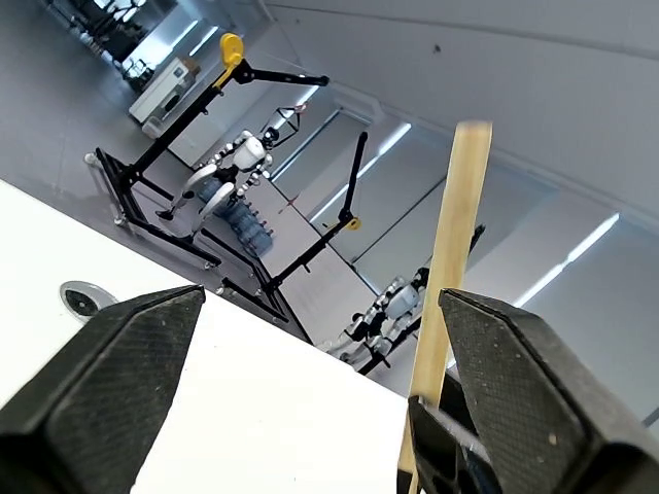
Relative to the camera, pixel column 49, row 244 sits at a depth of 289 mm.
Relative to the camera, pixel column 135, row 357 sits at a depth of 66 mm.
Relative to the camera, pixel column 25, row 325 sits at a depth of 213 mm.
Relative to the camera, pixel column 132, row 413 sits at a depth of 65 mm.
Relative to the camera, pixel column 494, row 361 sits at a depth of 70 mm.
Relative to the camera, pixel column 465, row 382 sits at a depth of 85 mm.
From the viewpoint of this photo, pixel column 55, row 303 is 247 mm away.
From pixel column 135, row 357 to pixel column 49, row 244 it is 314 mm.
